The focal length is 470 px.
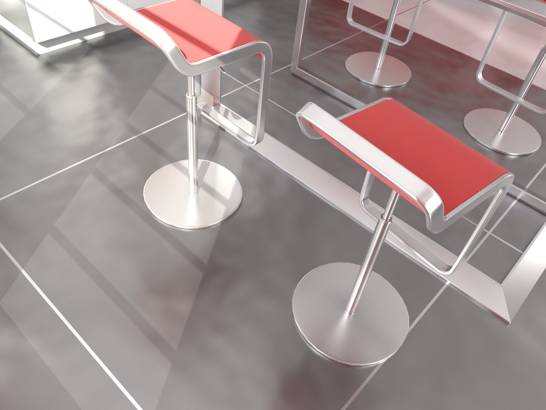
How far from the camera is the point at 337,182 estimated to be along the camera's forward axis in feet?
6.93

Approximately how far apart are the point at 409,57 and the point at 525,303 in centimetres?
191

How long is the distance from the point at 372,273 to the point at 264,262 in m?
0.42

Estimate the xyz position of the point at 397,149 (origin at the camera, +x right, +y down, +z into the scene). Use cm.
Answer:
(31, -14, 117)

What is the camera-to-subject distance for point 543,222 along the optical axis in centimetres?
213

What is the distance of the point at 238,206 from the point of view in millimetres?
2001

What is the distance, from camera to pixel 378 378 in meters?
1.53

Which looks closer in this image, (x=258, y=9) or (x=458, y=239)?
(x=458, y=239)

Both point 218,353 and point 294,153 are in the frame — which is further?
point 294,153

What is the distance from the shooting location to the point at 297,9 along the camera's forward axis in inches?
138

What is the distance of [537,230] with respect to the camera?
6.86 feet

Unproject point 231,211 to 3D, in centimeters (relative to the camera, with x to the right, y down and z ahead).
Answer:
(-17, 3, 197)

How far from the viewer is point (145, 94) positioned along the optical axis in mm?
2532

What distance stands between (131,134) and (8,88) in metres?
0.75

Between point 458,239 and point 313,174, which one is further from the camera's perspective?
point 313,174

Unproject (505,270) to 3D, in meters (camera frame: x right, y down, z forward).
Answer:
(0.94, 0.26, 1.91)

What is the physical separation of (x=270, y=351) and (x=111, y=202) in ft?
3.00

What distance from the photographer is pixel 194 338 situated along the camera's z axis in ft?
5.13

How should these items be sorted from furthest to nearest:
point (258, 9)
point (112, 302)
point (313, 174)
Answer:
point (258, 9), point (313, 174), point (112, 302)

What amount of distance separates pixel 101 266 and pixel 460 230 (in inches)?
58.1

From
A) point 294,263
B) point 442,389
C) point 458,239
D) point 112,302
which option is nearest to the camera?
point 442,389

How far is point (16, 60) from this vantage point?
8.65ft

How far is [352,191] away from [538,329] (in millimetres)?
877
